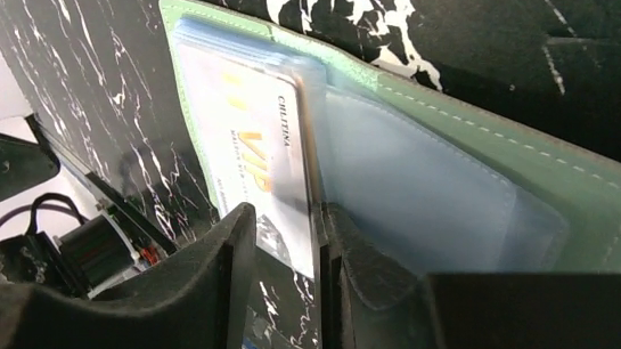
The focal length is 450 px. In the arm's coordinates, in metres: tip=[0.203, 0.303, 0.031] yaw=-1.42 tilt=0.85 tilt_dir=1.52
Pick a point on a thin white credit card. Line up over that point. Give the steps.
Thin white credit card: at (243, 107)
Going straight down, the gripper lands at: (296, 202)
Gap right in the image ≈ -0.024 m
Gap up in the image ≈ 0.027 m
Image right, in the arm's axes = (cos(yaw), sin(yaw)) = (cos(-1.42), sin(-1.42)) = (0.150, -0.989)
Image up, in the arm's axes = (-sin(yaw), cos(yaw)) = (0.989, 0.150)
Move = gap right × image right + gap up × image up = -0.024 × (0.150, -0.989) + 0.027 × (0.989, 0.150) = (0.023, 0.028) m
New position = tip + move = (0.203, 0.303) + (0.023, 0.028) = (0.226, 0.331) m
Distance to move = √(0.023² + 0.028²) = 0.036 m
Already lined up (within 0.02 m)? 0.036 ≥ 0.02, so no
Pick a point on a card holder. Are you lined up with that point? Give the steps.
Card holder: at (579, 216)
Going straight down, the gripper lands at: (296, 202)
Gap right in the image ≈ 0.072 m
Gap up in the image ≈ 0.050 m (as if seen from straight overhead; perspective puts the point's pixel below the landing spot)
Image right, in the arm's axes = (cos(yaw), sin(yaw)) = (cos(-1.42), sin(-1.42)) = (0.150, -0.989)
Image up, in the arm's axes = (-sin(yaw), cos(yaw)) = (0.989, 0.150)
Move = gap right × image right + gap up × image up = 0.072 × (0.150, -0.989) + 0.050 × (0.989, 0.150) = (0.060, -0.064) m
New position = tip + move = (0.203, 0.303) + (0.060, -0.064) = (0.263, 0.239) m
Distance to move = √(0.060² + (-0.064)²) = 0.088 m
Lined up (within 0.02 m)? 0.088 ≥ 0.02, so no
